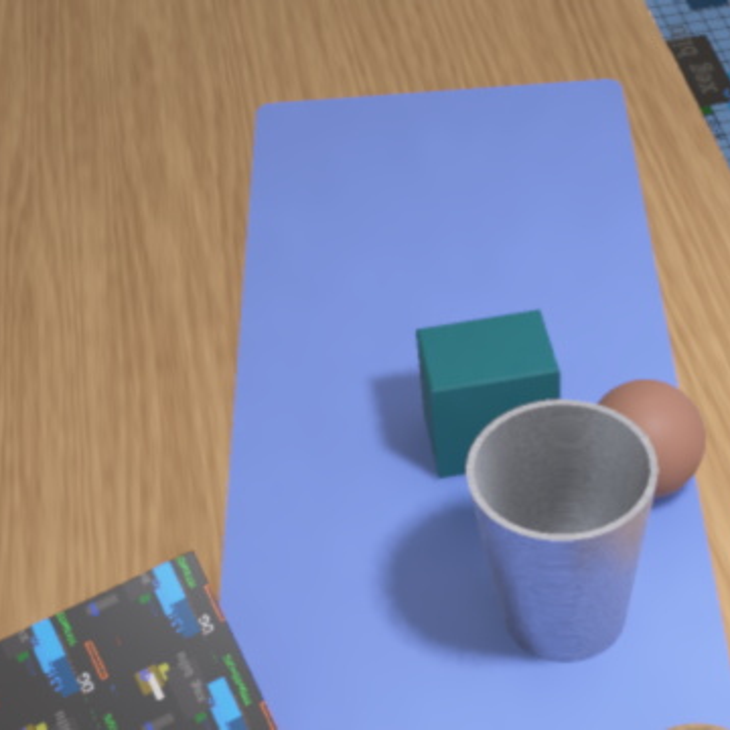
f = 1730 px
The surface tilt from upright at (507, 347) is 90°.
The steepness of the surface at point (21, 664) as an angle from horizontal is 37°.
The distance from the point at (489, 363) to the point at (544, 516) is 8.1 centimetres.
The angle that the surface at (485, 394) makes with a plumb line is 1°.
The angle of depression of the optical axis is 43°.
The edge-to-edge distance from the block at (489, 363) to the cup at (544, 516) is 5.7 centimetres.
